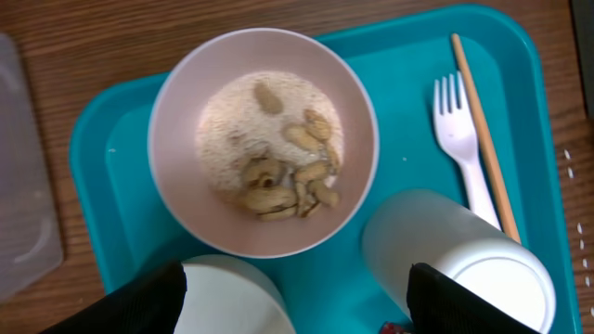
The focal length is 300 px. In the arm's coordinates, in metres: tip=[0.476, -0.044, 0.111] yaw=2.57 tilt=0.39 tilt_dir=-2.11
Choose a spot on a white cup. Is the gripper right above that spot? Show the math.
White cup: pixel (425, 230)
Going straight down, the gripper lands at: (298, 212)
Gap right in the picture: about 0.066 m
Gap up in the picture: about -0.001 m
Picture right, in the arm's axes = (cos(yaw), sin(yaw)) = (cos(2.57), sin(2.57)) = (-0.841, 0.541)
Picture up, in the arm's axes = (-sin(yaw), cos(yaw)) = (-0.541, -0.841)
Move = gap right * picture right + gap up * picture up = 0.066 * (-0.841, 0.541) + (-0.001) * (-0.541, -0.841) = (-0.055, 0.037) m
Target = tip + move = (0.476, -0.044) + (-0.055, 0.037) = (0.421, -0.007) m
Distance to move = sqrt((-0.055)^2 + 0.037^2) = 0.066 m
Lined up (within 0.02 m)? 0.066 >= 0.02, so no
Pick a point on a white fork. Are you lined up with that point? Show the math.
White fork: pixel (452, 117)
Going straight down, the gripper lands at: (298, 212)
Gap right in the picture: about 0.100 m
Gap up in the picture: about 0.062 m
Picture right, in the arm's axes = (cos(yaw), sin(yaw)) = (cos(2.57), sin(2.57)) = (-0.841, 0.541)
Picture up, in the arm's axes = (-sin(yaw), cos(yaw)) = (-0.541, -0.841)
Move = gap right * picture right + gap up * picture up = 0.100 * (-0.841, 0.541) + 0.062 * (-0.541, -0.841) = (-0.118, 0.002) m
Target = tip + move = (0.476, -0.044) + (-0.118, 0.002) = (0.358, -0.042) m
Distance to move = sqrt((-0.118)^2 + 0.002^2) = 0.118 m
Lined up (within 0.02 m)? 0.118 >= 0.02, so no
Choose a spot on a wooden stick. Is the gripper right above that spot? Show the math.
Wooden stick: pixel (485, 142)
Going straight down, the gripper lands at: (298, 212)
Gap right in the picture: about 0.123 m
Gap up in the picture: about 0.046 m
Picture right, in the arm's axes = (cos(yaw), sin(yaw)) = (cos(2.57), sin(2.57)) = (-0.841, 0.541)
Picture up, in the arm's axes = (-sin(yaw), cos(yaw)) = (-0.541, -0.841)
Move = gap right * picture right + gap up * picture up = 0.123 * (-0.841, 0.541) + 0.046 * (-0.541, -0.841) = (-0.128, 0.028) m
Target = tip + move = (0.476, -0.044) + (-0.128, 0.028) = (0.348, -0.016) m
Distance to move = sqrt((-0.128)^2 + 0.028^2) = 0.131 m
Lined up (within 0.02 m)? 0.131 >= 0.02, so no
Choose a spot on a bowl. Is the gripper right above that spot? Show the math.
Bowl: pixel (246, 51)
Going straight down, the gripper lands at: (298, 212)
Gap right in the picture: about -0.029 m
Gap up in the picture: about 0.093 m
Picture right, in the arm's axes = (cos(yaw), sin(yaw)) = (cos(2.57), sin(2.57)) = (-0.841, 0.541)
Picture up, in the arm's axes = (-sin(yaw), cos(yaw)) = (-0.541, -0.841)
Move = gap right * picture right + gap up * picture up = -0.029 * (-0.841, 0.541) + 0.093 * (-0.541, -0.841) = (-0.026, -0.094) m
Target = tip + move = (0.476, -0.044) + (-0.026, -0.094) = (0.450, -0.138) m
Distance to move = sqrt((-0.026)^2 + (-0.094)^2) = 0.098 m
Lined up (within 0.02 m)? 0.098 >= 0.02, so no
